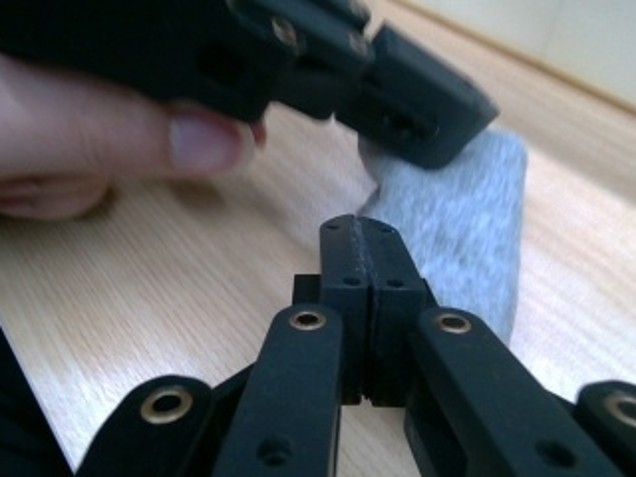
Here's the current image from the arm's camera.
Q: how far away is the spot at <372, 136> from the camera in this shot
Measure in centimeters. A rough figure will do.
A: Estimated at 12 centimeters.
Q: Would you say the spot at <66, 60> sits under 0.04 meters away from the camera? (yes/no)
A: No.
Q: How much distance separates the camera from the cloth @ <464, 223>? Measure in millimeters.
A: That's 115 millimeters.
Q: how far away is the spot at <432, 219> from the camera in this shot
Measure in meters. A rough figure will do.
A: I'd estimate 0.12 meters.
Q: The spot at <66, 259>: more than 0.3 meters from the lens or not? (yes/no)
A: No.
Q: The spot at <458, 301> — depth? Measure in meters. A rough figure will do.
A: 0.10 meters, roughly.
